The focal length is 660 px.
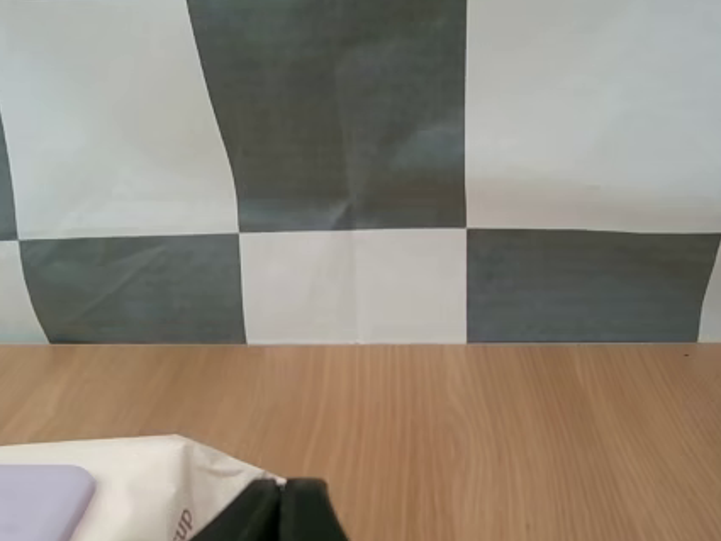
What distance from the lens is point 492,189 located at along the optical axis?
41.8 cm

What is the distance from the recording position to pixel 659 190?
1.317 ft

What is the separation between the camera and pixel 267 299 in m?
0.467

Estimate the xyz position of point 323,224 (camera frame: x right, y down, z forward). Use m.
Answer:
(-0.025, -0.030, 0.445)

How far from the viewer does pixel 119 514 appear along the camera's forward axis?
0.737 feet

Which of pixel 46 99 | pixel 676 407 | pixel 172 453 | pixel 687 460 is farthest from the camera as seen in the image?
pixel 46 99

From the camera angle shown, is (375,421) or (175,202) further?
(175,202)

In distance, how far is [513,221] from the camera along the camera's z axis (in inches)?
16.77

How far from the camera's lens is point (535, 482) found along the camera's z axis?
32.7cm

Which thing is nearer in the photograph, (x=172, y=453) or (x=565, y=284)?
(x=172, y=453)

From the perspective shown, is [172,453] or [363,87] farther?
[363,87]

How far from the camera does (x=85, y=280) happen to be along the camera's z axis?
47.0 cm

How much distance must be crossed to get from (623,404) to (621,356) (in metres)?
0.055

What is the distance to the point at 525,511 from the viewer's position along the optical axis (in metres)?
0.310

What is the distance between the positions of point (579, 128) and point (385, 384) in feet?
0.635

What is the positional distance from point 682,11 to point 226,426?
34.3 centimetres

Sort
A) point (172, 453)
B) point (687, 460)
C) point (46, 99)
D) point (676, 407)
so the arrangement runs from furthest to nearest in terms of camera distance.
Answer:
1. point (46, 99)
2. point (676, 407)
3. point (687, 460)
4. point (172, 453)

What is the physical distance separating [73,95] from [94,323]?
0.160 meters

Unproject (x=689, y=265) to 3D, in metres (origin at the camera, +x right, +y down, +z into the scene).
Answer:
(0.210, -0.003, 0.420)

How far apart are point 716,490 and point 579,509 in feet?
0.237

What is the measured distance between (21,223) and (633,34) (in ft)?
1.337

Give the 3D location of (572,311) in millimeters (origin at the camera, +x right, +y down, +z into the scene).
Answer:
(144, 28, 445)

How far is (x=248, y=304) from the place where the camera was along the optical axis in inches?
18.48
